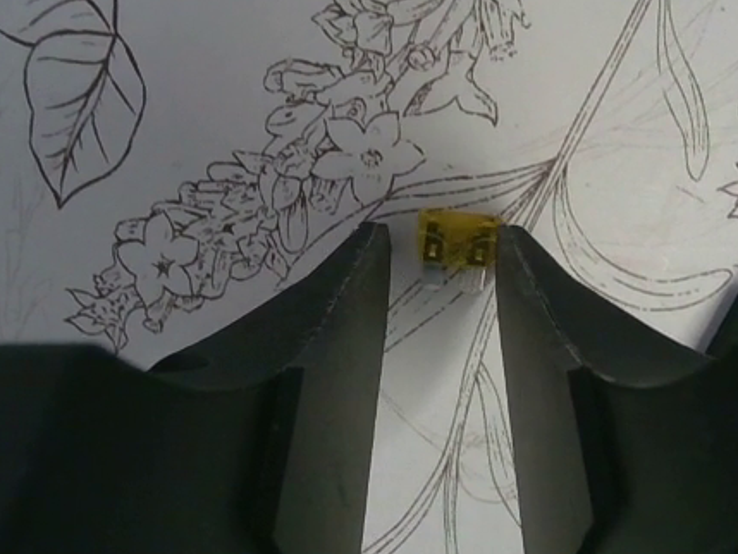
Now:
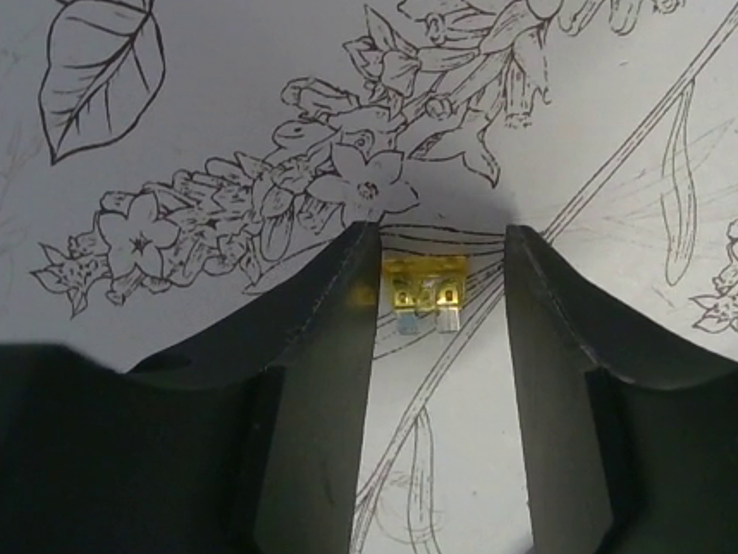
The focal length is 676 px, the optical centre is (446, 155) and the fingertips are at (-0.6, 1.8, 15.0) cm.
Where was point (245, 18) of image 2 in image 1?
[209, 16]
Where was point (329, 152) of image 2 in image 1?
[324, 129]
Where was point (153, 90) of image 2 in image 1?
[139, 110]
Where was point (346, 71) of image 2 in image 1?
[321, 44]
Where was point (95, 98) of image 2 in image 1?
[84, 132]
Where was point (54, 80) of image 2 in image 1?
[40, 124]
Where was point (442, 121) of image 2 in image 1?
[428, 70]
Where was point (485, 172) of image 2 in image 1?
[483, 112]
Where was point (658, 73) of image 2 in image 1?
out of view
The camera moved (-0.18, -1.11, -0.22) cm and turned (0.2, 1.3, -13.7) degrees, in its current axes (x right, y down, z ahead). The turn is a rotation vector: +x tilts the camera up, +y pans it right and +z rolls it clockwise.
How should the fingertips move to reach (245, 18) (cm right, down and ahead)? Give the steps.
In image 1: (209, 16)
Lens distortion: small
Without the rotation = (209, 16) rotated by (-0.2, -1.3, 13.7) degrees = (232, -37)
Shift in y = -37 - 18 = -55 px
Pixels from centre = -37 - 155 = -192 px
Depth = (focal length · move down - pixels from centre · move ahead) / shift = (676 · (-1.11) - (-192) · (-0.22)) / (-55) = (-750.36 - 42.24) / (-55) = -792.6 / (-55) = 14.4 cm
Right of the camera = (x - centre x) · depth / focal length = (245 - 446) · 14.4 / 676 = -4.3 cm
Down from the camera = (y - centre y) · depth / focal length = (18 - 155) · 14.4 / 676 = -2.9 cm
From the fingertips = (right, down, depth) - fingertips = (-4.3, -2.9, 14.4) - (-0.6, 1.8, 15.0) = (-3.7, -4.7, -0.6) cm
Between the fingers? no
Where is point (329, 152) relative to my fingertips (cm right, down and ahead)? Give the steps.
In image 1: (324, 129)
Lens distortion: small
Without the rotation = (324, 129) rotated by (-0.2, -1.3, 13.7) degrees = (318, 101)
Shift in y = 101 - 152 = -51 px
Pixels from centre = 101 - 155 = -54 px
Depth = (focal length · move down - pixels from centre · move ahead) / shift = (676 · (-1.11) - (-54) · (-0.22)) / (-51) = (-750.36 - 11.88) / (-51) = -762.24 / (-51) = 14.9 cm
Right of the camera = (x - centre x) · depth / focal length = (329 - 446) · 14.9 / 676 = -2.6 cm
Down from the camera = (y - centre y) · depth / focal length = (152 - 155) · 14.9 / 676 = -0.1 cm
From the fingertips = (right, down, depth) - fingertips = (-2.6, -0.1, 14.9) - (-0.6, 1.8, 15.0) = (-2.0, -1.9, -0.1) cm
Between the fingers? maybe
